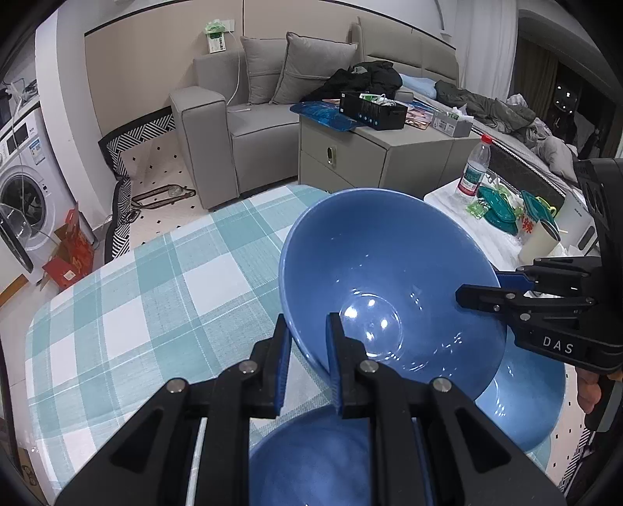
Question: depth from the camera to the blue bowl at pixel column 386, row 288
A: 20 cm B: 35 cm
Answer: A

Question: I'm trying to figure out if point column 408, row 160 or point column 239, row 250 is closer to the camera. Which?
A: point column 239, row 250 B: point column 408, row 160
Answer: A

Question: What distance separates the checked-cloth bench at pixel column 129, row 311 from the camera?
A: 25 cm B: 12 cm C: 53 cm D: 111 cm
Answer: A

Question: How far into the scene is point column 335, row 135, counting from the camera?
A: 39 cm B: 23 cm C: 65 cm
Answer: C

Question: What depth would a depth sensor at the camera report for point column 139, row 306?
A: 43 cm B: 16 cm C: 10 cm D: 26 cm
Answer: D

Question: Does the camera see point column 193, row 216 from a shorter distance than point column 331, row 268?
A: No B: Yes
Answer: A

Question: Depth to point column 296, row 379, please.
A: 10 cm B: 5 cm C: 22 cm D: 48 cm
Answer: C

